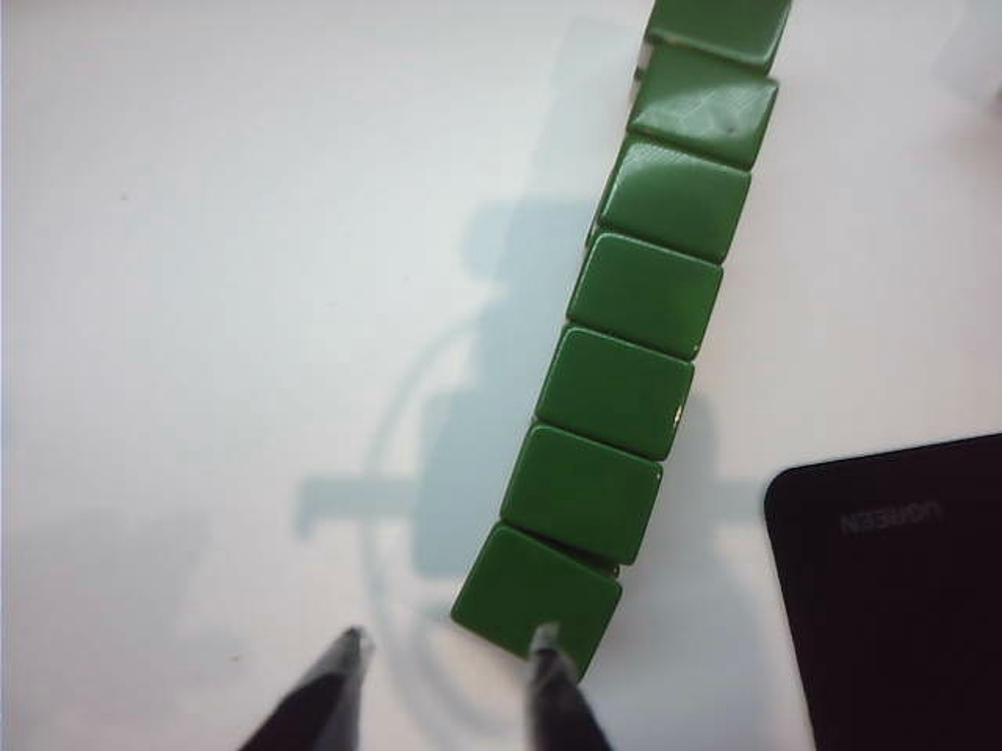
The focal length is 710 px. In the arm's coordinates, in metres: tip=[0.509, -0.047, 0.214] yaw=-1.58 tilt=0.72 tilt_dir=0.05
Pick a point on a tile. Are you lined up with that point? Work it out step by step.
Tile: pixel (523, 585)
Going straight down, the gripper lands at: (499, 588)
Error right in the image ≈ 0.007 m
Error up in the image ≈ 0.001 m
Image right, in the arm's axes = (cos(yaw), sin(yaw)) = (cos(-1.58), sin(-1.58)) = (-0.009, -1.000)
Image up, in the arm's axes = (-sin(yaw), cos(yaw)) = (1.000, -0.009)
Move = error right × image right + error up × image up = 0.007 × (-0.009, -1.000) + 0.001 × (1.000, -0.009) = (0.001, -0.007) m
Target = tip + move = (0.509, -0.047) + (0.001, -0.007) = (0.510, -0.054) m
Length of the move = √(0.001² + (-0.007)²) = 0.007 m
Lined up (within 0.02 m)? 0.007 < 0.02, so yes
